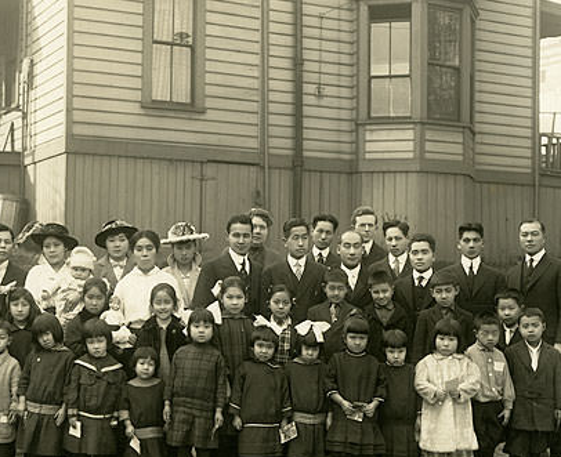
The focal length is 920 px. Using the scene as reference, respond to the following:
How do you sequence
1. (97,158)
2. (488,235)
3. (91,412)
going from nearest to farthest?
(91,412), (97,158), (488,235)

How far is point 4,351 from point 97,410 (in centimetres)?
81

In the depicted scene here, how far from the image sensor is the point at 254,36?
13957 millimetres

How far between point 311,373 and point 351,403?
35cm

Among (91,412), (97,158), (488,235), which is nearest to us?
(91,412)

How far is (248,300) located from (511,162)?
10.1 metres

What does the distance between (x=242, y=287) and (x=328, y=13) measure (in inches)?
337

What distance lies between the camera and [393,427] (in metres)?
6.58

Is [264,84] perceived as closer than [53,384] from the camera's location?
No

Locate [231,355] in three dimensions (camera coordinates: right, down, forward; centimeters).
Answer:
(-36, 92, 661)

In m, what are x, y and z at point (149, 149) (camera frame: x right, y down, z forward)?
(-1.85, -1.12, 13.00)

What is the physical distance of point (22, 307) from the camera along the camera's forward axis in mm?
6599

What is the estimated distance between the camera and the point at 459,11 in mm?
14751

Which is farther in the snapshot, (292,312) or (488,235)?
(488,235)

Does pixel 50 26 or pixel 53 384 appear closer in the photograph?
pixel 53 384

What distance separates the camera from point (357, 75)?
14.5m

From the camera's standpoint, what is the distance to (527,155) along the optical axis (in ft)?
53.4

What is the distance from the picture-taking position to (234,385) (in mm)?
6435

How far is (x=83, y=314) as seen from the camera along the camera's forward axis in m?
6.67

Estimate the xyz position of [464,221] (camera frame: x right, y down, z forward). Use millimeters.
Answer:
(2842, -97, 14430)

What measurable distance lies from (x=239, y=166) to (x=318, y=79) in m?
1.89

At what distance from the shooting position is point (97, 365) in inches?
249

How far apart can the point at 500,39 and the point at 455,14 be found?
5.24ft
